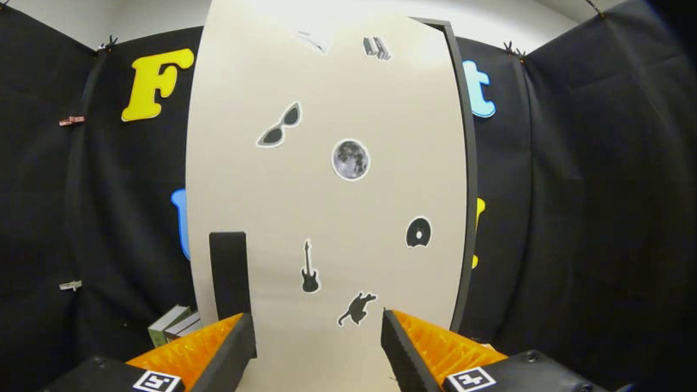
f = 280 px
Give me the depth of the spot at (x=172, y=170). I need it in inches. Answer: about 26.9 in
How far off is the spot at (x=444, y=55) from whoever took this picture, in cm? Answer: about 34.4 cm
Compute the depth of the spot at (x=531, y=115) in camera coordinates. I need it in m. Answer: about 0.897 m
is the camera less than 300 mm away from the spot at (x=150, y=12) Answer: no
